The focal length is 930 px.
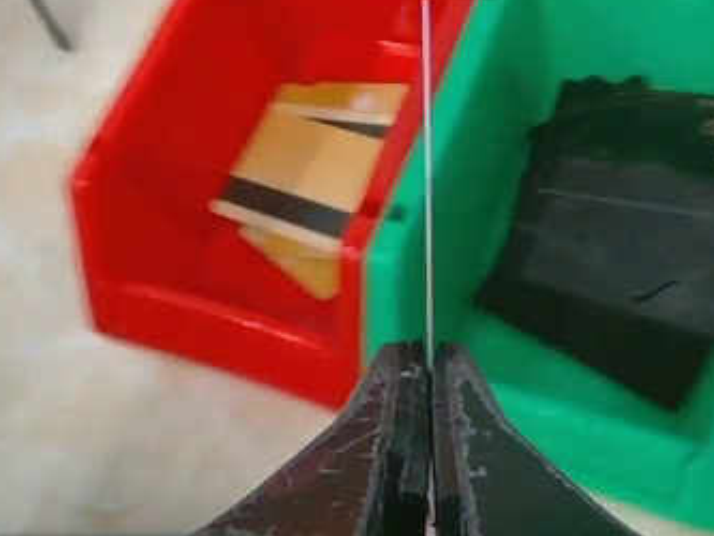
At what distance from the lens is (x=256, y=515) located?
3.24 inches

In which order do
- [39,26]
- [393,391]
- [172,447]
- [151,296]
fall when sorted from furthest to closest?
[39,26]
[172,447]
[151,296]
[393,391]

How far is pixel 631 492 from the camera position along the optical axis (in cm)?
27.8

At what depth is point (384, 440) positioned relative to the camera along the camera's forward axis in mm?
101

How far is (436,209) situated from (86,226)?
131 mm

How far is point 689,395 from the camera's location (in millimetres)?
309

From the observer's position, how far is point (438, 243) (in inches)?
12.09

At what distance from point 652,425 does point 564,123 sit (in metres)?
0.125

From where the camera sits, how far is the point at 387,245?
0.287 m

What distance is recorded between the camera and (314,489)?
0.088 meters

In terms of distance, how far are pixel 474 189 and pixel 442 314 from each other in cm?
4.5

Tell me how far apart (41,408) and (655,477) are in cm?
25.2

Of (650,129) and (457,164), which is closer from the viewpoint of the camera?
(457,164)

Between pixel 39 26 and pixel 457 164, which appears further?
pixel 39 26

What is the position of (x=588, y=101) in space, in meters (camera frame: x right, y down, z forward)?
(0.094, -0.067, 0.365)

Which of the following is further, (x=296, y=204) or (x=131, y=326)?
(x=296, y=204)

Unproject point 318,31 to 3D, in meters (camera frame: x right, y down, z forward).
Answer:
(-0.016, -0.106, 0.415)

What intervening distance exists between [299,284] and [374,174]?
0.091 meters

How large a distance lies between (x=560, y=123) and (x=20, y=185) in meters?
0.256

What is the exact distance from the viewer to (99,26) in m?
0.483

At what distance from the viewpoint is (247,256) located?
0.393 m

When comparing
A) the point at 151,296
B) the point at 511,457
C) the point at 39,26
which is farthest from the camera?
the point at 39,26

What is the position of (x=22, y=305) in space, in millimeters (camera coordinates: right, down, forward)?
(-145, 16, 423)
